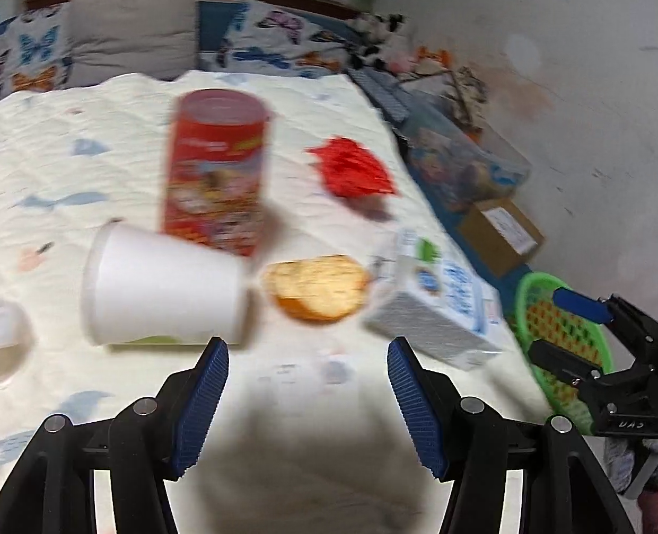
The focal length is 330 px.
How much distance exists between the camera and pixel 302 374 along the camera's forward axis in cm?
19.8

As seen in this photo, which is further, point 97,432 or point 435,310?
point 435,310

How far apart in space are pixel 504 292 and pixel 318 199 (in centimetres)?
74.2

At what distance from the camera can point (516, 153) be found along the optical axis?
0.97m

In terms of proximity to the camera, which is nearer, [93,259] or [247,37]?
[93,259]

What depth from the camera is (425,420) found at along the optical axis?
8.1 cm

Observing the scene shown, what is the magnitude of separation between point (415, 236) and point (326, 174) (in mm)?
122

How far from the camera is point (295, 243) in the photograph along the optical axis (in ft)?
0.88

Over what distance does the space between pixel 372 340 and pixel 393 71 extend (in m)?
1.44

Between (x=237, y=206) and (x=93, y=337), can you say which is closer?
(x=93, y=337)

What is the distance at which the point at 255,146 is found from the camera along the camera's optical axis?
6.46 inches

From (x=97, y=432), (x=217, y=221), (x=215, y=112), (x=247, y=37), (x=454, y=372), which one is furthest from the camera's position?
(x=247, y=37)

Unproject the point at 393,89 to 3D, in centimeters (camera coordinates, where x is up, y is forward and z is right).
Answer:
(75.2, 123.1, 28.5)

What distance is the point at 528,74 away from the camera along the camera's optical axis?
85.8 cm

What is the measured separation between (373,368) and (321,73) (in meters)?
1.42

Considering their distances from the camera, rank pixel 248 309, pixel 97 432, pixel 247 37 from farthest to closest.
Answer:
pixel 247 37 > pixel 248 309 > pixel 97 432

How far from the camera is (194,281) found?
155mm

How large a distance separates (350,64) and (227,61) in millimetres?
600

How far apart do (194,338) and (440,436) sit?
5.27 inches

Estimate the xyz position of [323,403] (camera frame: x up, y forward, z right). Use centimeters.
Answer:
(-8.5, 19.0, -0.3)

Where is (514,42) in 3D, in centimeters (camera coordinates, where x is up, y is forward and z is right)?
(83.3, 86.2, 71.7)

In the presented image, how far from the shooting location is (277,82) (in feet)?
1.52

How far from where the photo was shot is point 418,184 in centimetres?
103.2
